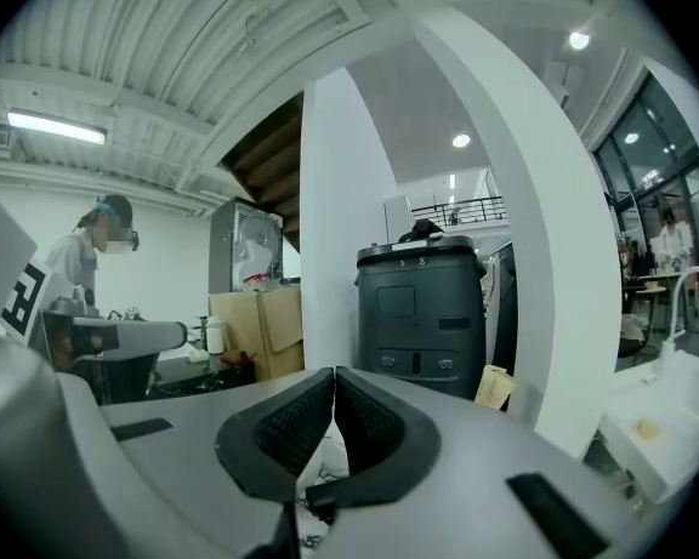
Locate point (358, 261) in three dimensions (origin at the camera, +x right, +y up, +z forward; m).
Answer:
(0.041, 0.080, 0.801)

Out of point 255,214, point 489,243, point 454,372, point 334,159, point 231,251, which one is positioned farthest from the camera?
point 489,243

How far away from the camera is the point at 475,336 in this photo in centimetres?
60.6

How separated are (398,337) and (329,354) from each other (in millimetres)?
362

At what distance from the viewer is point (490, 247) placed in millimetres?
4978

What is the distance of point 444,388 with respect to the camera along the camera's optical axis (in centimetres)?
61.4

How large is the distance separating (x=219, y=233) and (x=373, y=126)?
2.59 metres

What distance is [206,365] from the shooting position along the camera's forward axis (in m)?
0.60

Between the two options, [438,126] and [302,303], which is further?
[438,126]

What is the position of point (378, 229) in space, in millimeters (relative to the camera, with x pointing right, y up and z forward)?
(280, 482, 1734)

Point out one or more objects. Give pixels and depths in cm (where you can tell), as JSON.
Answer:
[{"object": "sink counter", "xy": [665, 416]}, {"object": "dark bin", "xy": [420, 313], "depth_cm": 67.8}]

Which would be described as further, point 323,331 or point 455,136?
point 455,136

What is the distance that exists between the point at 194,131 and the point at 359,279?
204.2 cm

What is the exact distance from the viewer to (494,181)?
4575mm

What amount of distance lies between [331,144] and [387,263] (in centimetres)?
94.0

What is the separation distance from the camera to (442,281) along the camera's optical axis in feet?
2.15

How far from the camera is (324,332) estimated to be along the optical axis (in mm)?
848

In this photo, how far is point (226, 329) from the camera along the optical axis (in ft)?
2.68
